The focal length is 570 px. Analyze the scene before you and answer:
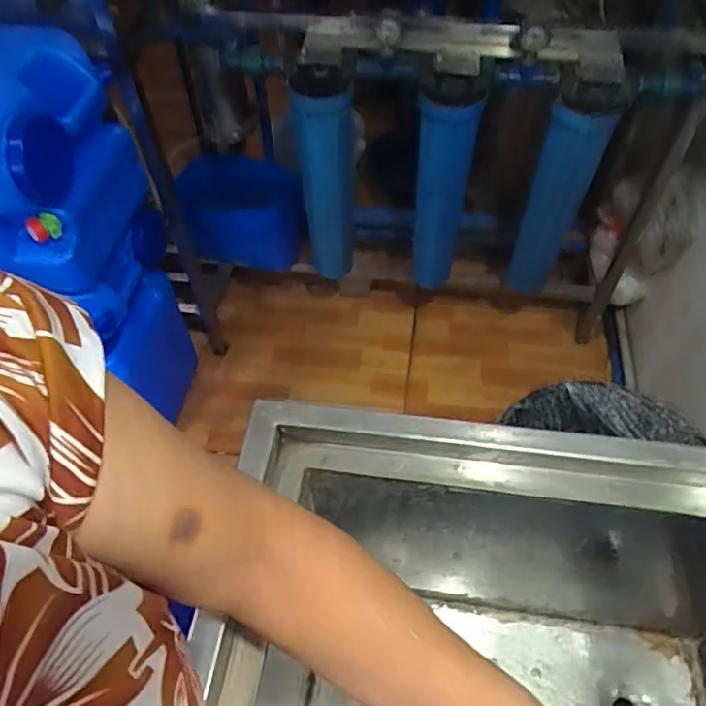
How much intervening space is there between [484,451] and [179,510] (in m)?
0.325

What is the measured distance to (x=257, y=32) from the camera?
1.080 meters

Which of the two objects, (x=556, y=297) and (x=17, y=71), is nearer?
(x=17, y=71)

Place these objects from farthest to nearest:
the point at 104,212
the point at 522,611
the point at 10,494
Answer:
the point at 104,212 → the point at 522,611 → the point at 10,494

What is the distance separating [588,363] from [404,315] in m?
0.625

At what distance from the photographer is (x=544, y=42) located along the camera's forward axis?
1083 mm

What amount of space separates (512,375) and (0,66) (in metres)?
1.654

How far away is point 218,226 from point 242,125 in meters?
0.282

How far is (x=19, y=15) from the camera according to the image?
97.3 centimetres

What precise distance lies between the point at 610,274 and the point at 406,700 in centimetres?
156.2

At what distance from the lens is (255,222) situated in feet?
4.783

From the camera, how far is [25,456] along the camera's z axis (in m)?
0.190

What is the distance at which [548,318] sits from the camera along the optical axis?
1798 mm

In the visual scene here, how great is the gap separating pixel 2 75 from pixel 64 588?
0.973m

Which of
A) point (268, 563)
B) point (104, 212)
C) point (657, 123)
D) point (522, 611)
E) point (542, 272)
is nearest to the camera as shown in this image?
point (268, 563)

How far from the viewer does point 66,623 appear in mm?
203

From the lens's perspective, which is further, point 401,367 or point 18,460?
point 401,367

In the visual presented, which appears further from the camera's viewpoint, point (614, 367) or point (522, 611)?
point (614, 367)

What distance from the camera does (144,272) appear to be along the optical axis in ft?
4.326

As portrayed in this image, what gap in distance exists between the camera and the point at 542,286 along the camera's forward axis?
1674 millimetres

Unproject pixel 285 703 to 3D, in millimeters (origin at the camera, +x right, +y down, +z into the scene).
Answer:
(-89, 463, 757)

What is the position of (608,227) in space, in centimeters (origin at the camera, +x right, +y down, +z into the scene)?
(72.3, -35.5, 162.3)

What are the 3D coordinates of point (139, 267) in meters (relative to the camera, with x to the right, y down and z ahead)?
(-0.464, -0.186, 1.245)
